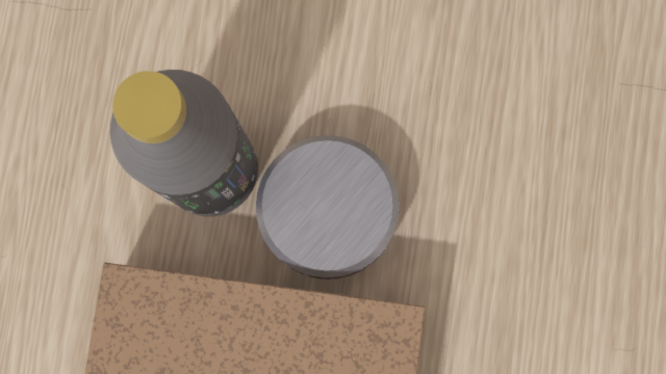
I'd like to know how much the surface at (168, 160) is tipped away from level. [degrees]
64
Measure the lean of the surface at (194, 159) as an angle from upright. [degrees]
26
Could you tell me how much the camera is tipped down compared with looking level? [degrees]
82
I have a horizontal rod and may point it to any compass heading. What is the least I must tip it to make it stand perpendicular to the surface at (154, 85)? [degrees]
90
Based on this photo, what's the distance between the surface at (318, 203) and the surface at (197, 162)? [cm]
11.8
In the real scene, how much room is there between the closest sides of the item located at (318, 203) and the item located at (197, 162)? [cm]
0.7
